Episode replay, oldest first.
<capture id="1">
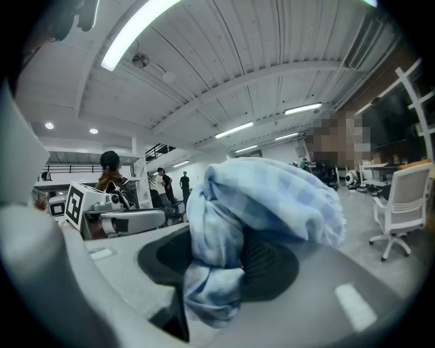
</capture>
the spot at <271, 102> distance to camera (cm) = 242.5
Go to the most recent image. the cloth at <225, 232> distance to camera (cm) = 7.7
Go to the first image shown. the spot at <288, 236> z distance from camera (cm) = 6.6
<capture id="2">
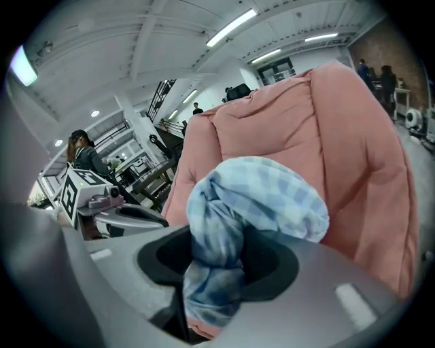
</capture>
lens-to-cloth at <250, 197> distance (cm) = 7.8
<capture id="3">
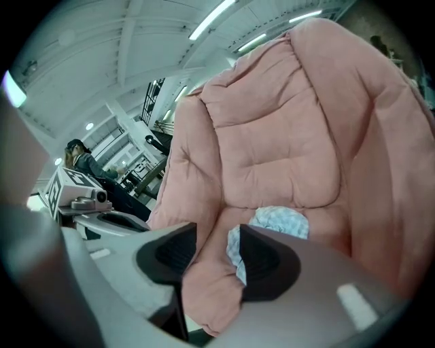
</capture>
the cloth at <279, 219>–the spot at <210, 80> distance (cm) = 50.7
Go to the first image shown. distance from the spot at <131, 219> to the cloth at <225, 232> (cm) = 13.4
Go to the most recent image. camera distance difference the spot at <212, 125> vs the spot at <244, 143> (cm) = 6.3
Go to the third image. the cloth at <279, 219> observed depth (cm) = 18.7
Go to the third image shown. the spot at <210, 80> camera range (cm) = 31.3
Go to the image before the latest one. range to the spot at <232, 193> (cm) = 8.3
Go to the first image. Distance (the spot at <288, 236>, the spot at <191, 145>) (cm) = 457.8
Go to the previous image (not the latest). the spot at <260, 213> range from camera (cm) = 7.8
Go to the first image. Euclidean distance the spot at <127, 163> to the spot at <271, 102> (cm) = 411.1
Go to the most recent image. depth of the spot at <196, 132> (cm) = 35.6
